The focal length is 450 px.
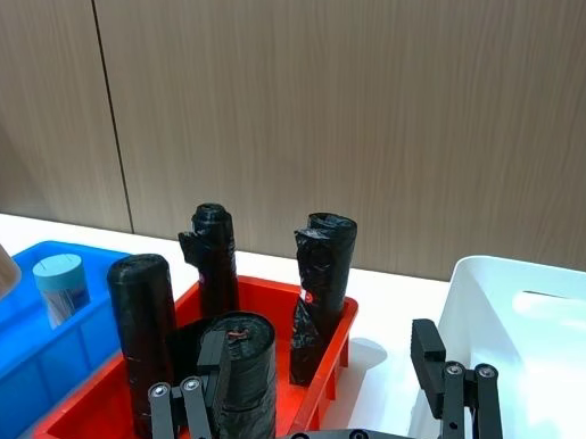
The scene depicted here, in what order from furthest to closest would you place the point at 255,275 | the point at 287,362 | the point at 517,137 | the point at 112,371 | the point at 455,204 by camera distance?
the point at 255,275, the point at 455,204, the point at 517,137, the point at 287,362, the point at 112,371

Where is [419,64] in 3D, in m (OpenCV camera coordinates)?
(0.149, -0.183, 0.515)

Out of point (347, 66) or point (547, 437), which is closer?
point (547, 437)

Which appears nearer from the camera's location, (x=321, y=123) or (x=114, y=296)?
(x=114, y=296)

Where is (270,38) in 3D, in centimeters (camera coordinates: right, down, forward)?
(-2.9, -23.2, 56.3)

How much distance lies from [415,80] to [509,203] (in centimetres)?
19.1

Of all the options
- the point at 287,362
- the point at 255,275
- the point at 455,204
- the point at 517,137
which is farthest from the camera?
the point at 255,275

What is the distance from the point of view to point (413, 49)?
510 millimetres

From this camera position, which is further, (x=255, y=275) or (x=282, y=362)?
(x=255, y=275)

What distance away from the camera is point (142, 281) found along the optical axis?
33.4 centimetres

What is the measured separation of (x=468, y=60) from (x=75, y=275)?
0.502m

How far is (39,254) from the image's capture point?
0.576 meters

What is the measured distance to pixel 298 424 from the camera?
0.324m

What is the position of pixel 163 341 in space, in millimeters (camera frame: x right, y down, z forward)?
(-101, 95, 356)

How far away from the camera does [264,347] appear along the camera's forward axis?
0.256 meters

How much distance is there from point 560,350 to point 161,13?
0.625 meters

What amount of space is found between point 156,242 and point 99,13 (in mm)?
354

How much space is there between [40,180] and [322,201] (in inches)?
20.16

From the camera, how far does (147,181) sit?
2.359ft

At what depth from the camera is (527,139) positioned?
19.98 inches

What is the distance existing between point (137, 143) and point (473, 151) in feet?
1.610

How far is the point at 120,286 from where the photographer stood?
0.333 metres

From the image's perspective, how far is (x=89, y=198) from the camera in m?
0.773
